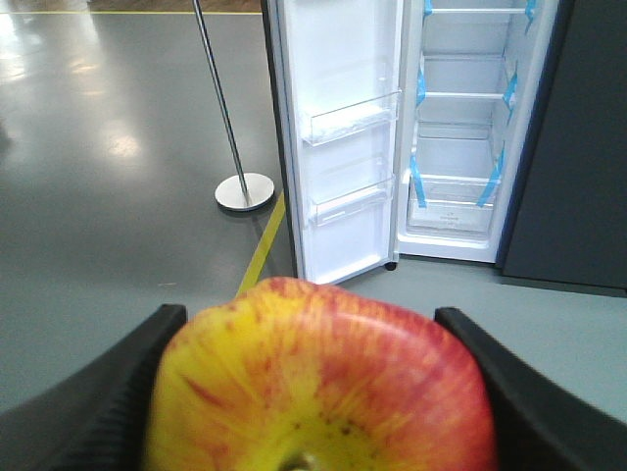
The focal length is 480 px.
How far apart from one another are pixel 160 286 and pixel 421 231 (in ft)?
3.266

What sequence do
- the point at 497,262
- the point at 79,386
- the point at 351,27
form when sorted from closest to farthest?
the point at 79,386 < the point at 351,27 < the point at 497,262

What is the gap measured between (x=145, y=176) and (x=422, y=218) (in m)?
1.421

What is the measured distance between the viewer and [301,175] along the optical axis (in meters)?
1.302

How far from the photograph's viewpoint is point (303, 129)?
1.215 meters

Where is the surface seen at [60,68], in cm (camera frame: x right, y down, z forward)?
(-189.3, -114.3, 367.4)

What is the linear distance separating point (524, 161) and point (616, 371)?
0.665 meters

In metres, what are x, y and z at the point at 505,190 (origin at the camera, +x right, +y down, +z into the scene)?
(0.620, -0.093, 1.555)

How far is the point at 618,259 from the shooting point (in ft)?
4.997

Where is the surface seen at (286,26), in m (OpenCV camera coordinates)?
(-0.055, -0.421, 1.059)

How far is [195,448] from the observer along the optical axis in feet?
0.265

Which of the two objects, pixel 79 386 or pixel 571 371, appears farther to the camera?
pixel 571 371

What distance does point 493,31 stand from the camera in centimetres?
167.9

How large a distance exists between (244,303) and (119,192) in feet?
7.930

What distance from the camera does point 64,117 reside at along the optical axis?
3.014 metres

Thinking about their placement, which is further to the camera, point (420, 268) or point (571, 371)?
point (420, 268)

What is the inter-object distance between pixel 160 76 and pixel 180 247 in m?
1.923

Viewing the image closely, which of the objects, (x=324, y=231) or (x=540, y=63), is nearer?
(x=540, y=63)

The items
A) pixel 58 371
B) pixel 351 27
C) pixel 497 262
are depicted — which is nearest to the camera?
pixel 351 27

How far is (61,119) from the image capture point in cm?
300.6

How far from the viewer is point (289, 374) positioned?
8.2cm

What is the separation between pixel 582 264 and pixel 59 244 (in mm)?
1993

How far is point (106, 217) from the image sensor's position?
2179 millimetres
